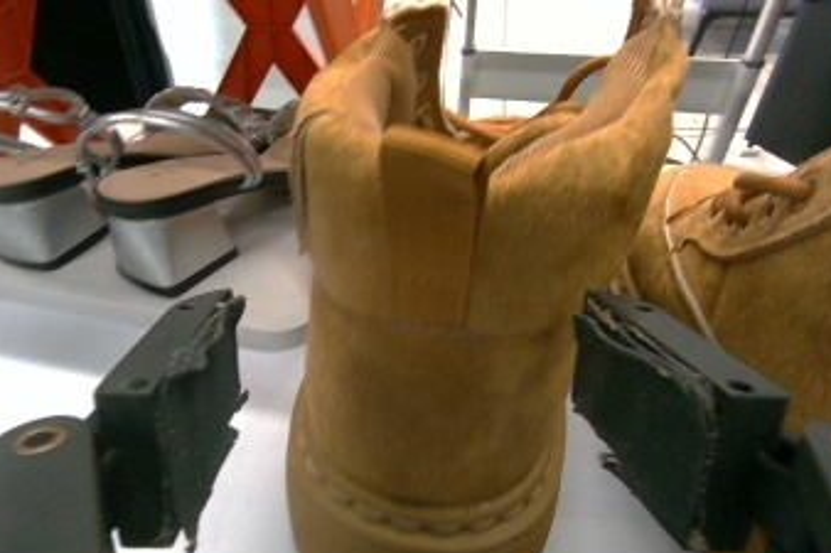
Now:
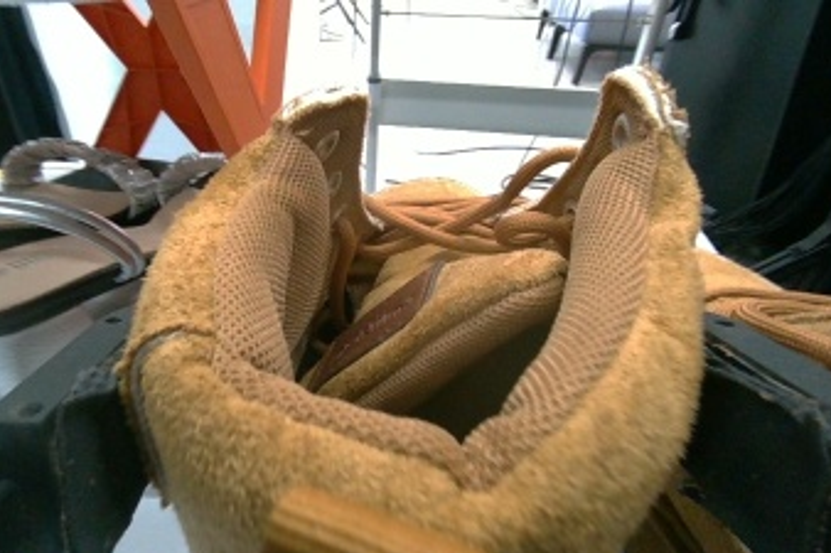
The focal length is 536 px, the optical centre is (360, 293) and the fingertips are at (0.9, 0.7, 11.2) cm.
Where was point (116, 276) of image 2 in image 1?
[240, 184]
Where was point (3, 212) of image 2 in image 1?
[164, 123]
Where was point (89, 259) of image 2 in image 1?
[219, 170]
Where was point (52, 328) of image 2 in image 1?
[193, 218]
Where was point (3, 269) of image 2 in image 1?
[158, 173]
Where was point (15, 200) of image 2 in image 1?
[172, 115]
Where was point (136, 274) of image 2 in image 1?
[255, 184]
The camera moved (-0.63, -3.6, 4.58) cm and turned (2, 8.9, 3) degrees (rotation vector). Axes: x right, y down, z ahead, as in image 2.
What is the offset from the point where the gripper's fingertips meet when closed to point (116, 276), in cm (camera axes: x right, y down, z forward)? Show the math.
Match in image 1: (240, 184)
Lens distortion: small
With the camera's turn undone = (240, 184) rotated by (-2, -8.9, -3) degrees = (144, 207)
Disparity in y = 207 - 276 = -69 px
Pixels from centre = 207 - 293 = -86 px
Depth = (focal length * move down - pixels from centre * move ahead) / disparity = (536 * (-3.6) - (-86) * 4.58) / (-69) = (-1929.6 - (-393.88)) / (-69) = -1535.72 / (-69) = 22.3 cm
Right of the camera = (x - centre x) * depth / focal length = (116 - 360) * 22.3 / 536 = -10.2 cm
Down from the camera = (y - centre y) * depth / focal length = (276 - 293) * 22.3 / 536 = -0.7 cm
From the fingertips = (right, down, depth) - fingertips = (-10.2, -0.7, 22.3) - (0.9, 0.7, 11.2) = (-11.1, -1.4, 11.1) cm
Would closing now pinch that exact spot? no
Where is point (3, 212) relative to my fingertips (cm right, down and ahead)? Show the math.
Match in image 1: (164, 123)
Lens distortion: small
With the camera's turn undone = (164, 123) rotated by (-2, -8.9, -3) degrees = (57, 145)
Disparity in y = 145 - 212 = -67 px
Pixels from centre = 145 - 293 = -148 px
Depth = (focal length * move down - pixels from centre * move ahead) / disparity = (536 * (-3.6) - (-148) * 4.58) / (-67) = (-1929.6 - (-677.84)) / (-67) = -1251.76 / (-67) = 18.7 cm
Right of the camera: about -12.6 cm
Down from the camera: about -2.9 cm
From the fingertips = (right, down, depth) - fingertips = (-12.6, -2.9, 18.7) - (0.9, 0.7, 11.2) = (-13.5, -3.6, 7.5) cm
Would closing now pinch that exact spot? no
